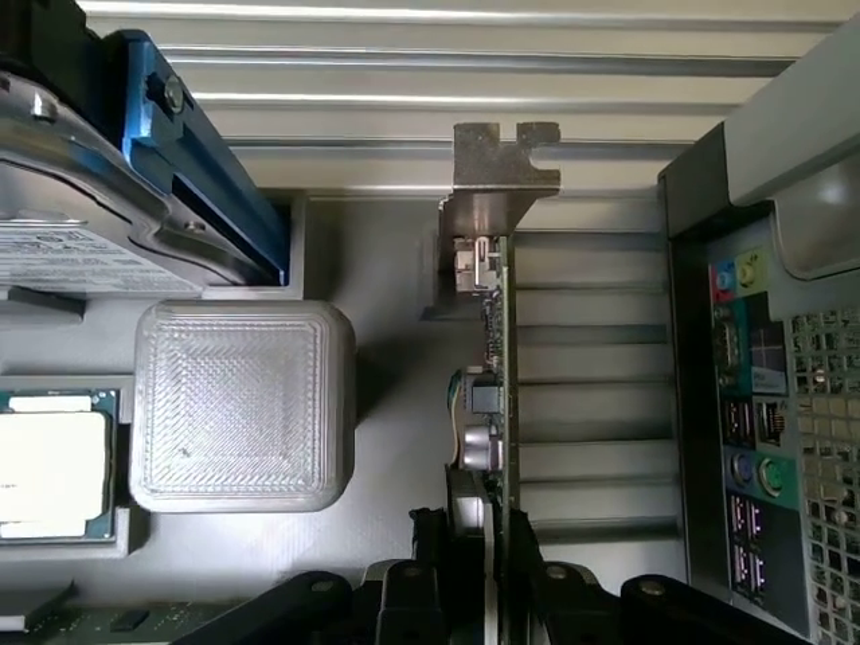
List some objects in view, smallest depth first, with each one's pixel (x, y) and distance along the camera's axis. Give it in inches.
1. clear plastic container: [241, 406], 2.7 in
2. hard drive: [114, 180], 3.5 in
3. computer processor: [67, 438], 7.3 in

